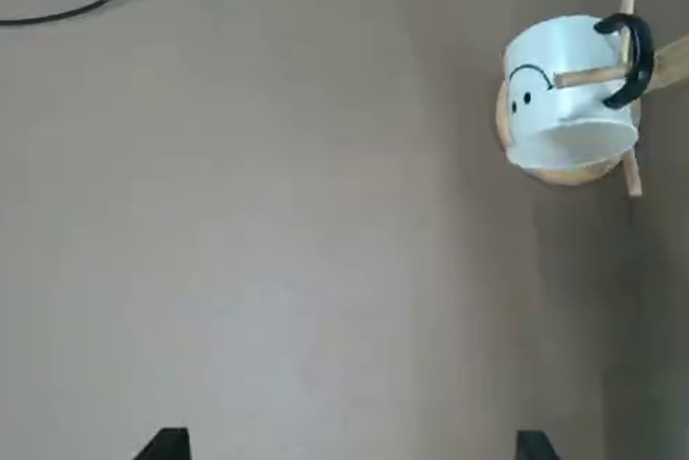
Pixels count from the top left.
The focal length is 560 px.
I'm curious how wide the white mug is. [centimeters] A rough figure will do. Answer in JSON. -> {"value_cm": 10}
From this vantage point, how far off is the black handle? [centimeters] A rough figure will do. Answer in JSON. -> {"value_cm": 36}
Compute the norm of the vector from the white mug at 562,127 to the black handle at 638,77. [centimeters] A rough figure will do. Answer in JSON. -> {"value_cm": 6}
